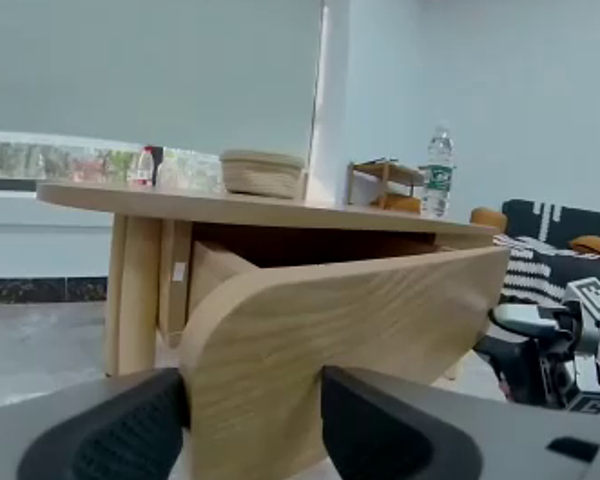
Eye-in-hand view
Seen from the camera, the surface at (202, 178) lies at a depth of 148.9 centimeters.
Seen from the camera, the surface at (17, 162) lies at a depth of 84.6 centimeters.
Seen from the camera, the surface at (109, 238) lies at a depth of 93.5 centimeters.
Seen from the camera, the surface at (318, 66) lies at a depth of 170.5 centimeters.
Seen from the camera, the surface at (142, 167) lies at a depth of 111.6 centimeters.
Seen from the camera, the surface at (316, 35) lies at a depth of 164.9 centimeters.
